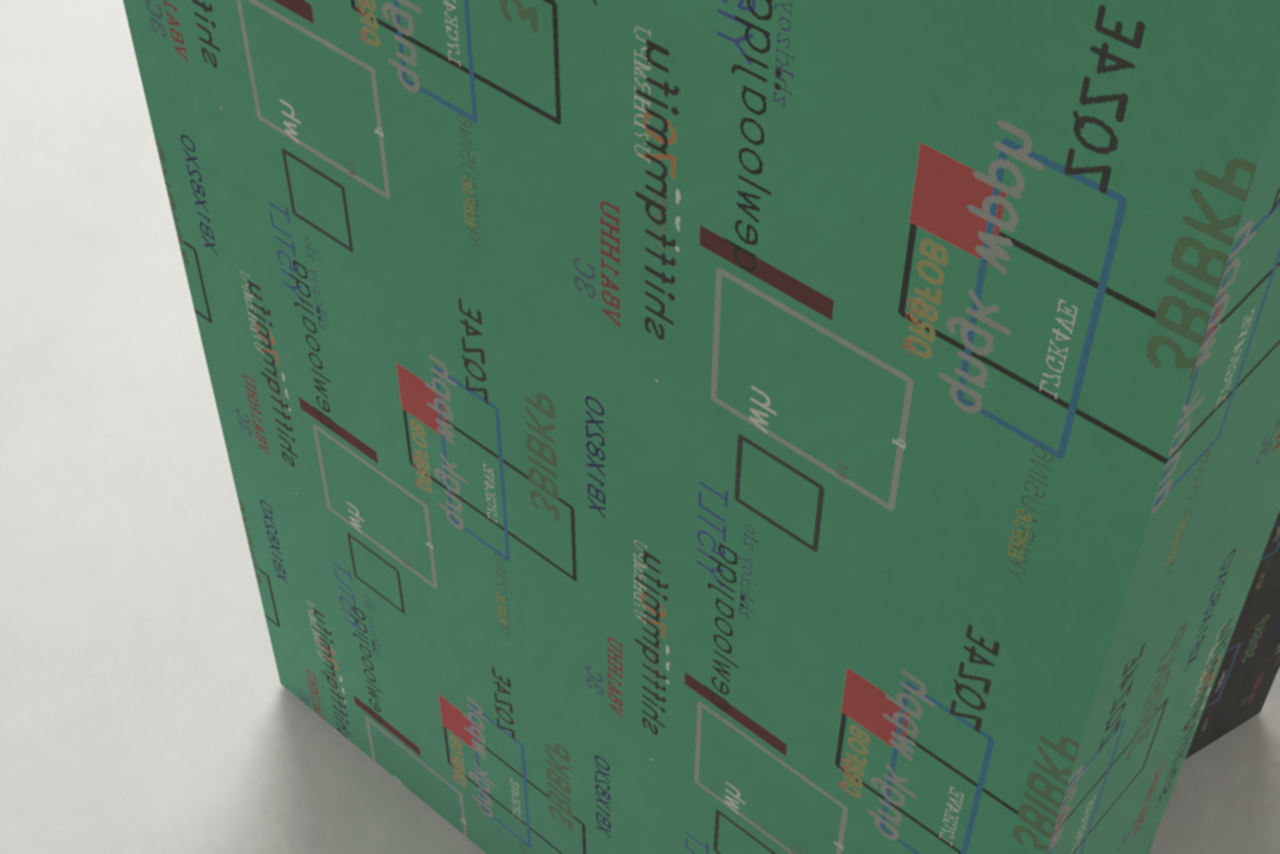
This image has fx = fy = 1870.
**Estimate depth: pixel [229, 352]. No need to be exact.**
36 cm.

**Estimate depth: pixel [610, 295]. No need to be exact.**
26 cm.

**Estimate depth: pixel [860, 582]. No need to be exact.**
26 cm.

**Estimate depth: pixel [551, 123]. No need to be exact.**
25 cm.

**Estimate depth: pixel [1261, 59]. No need to be exact.**
17 cm.

**Estimate depth: pixel [824, 410]. No need to be exact.**
24 cm.

